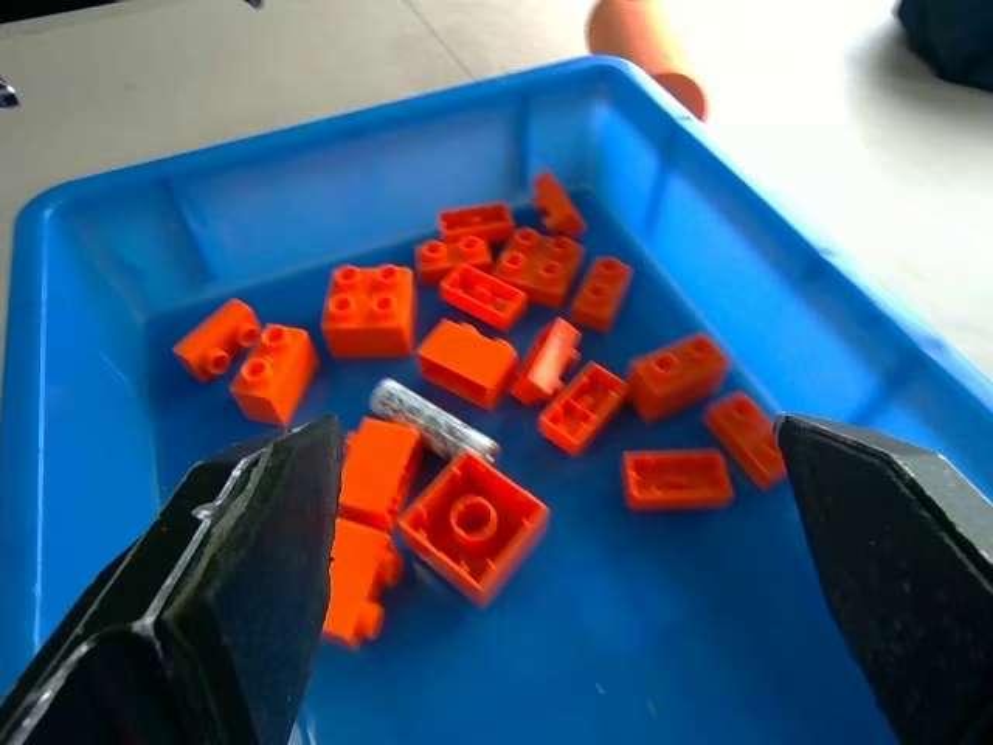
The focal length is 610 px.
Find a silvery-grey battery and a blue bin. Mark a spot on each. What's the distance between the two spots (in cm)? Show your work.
Silvery-grey battery: at (394, 402), depth ~ 20.6 cm
Blue bin: at (643, 627), depth ~ 17.2 cm
Gap in the image plane ~ 9.7 cm
Depth gap = 20.6 - 17.2 = 3.4 cm
Straight-line distance = sqrt(gap in the image plane**2 + depth gap**2) = sqrt(9.7**2 + 3.4**2) = 10.3 cm
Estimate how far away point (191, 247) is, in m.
0.238
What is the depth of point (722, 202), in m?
0.209
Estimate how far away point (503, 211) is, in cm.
26.6
